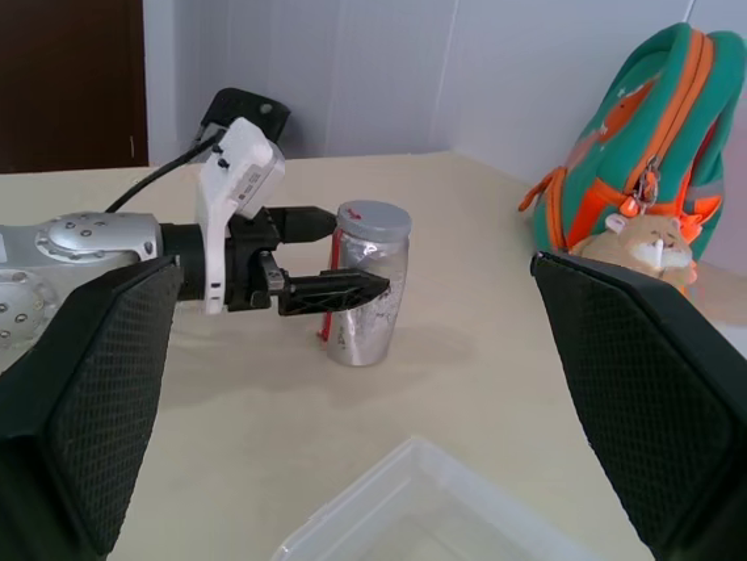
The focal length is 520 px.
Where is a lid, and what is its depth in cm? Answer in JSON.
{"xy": [369, 220], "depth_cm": 35.0}
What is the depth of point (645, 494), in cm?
6.9
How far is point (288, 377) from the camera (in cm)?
36.3
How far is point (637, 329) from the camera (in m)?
0.071
